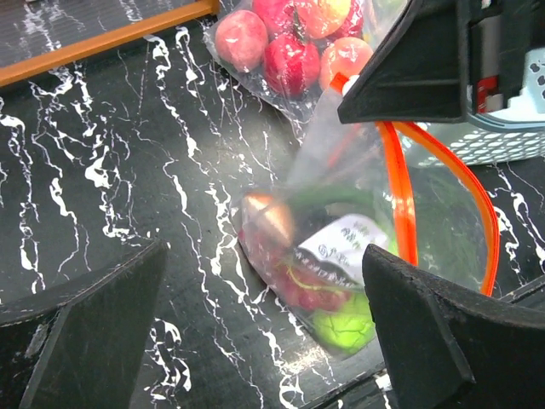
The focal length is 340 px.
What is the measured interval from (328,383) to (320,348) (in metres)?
0.039

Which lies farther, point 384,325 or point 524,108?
point 524,108

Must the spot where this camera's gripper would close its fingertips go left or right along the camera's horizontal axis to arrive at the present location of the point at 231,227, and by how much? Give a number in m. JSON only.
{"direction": "left", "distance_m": 0.042}

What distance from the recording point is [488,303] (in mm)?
80

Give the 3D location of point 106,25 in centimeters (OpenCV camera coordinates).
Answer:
(-23.3, -26.4, 48.2)

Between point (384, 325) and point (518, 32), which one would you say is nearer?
point (384, 325)

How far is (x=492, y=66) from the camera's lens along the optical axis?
0.527ft

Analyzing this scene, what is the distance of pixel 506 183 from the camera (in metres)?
0.461

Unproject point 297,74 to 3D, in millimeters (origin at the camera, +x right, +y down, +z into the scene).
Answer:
(39, -165, 414)

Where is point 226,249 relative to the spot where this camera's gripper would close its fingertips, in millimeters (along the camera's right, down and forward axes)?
(-47, 33, 264)

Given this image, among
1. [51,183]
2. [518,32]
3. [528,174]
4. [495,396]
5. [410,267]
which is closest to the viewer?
[495,396]

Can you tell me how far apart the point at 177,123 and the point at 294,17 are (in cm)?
19.8

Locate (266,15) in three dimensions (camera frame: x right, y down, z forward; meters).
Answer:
(0.000, -0.245, 0.425)

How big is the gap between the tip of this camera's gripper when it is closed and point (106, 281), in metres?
0.069

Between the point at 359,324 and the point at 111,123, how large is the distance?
15.55 inches

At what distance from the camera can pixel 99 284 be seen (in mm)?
95

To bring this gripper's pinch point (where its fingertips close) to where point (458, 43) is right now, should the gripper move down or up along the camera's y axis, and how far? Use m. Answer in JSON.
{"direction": "up", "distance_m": 0.101}

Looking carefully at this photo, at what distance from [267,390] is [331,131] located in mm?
293

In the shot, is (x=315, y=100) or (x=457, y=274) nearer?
(x=457, y=274)

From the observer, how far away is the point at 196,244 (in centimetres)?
41.2

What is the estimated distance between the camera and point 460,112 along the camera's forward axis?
0.593ft

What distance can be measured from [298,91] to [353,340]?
0.307m

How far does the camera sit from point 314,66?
0.421 meters

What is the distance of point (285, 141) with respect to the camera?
45.5 cm

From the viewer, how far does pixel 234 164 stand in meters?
0.442

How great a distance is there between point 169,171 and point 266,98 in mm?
159

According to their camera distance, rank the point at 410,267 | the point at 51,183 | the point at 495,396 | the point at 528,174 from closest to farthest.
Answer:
the point at 495,396 → the point at 410,267 → the point at 51,183 → the point at 528,174
